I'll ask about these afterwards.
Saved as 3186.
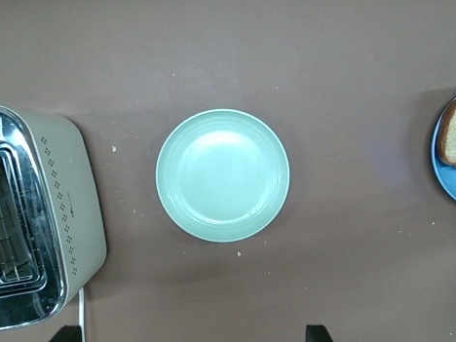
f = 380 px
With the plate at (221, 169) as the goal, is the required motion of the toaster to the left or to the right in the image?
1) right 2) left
1
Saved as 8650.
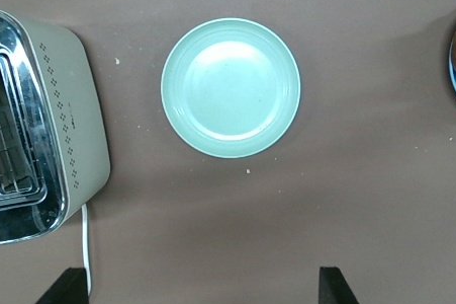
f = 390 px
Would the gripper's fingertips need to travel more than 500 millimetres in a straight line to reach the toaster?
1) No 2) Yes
1
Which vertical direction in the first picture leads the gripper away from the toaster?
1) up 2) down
2
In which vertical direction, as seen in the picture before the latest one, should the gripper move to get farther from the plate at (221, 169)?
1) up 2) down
2
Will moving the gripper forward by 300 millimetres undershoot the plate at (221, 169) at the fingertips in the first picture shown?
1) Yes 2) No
1
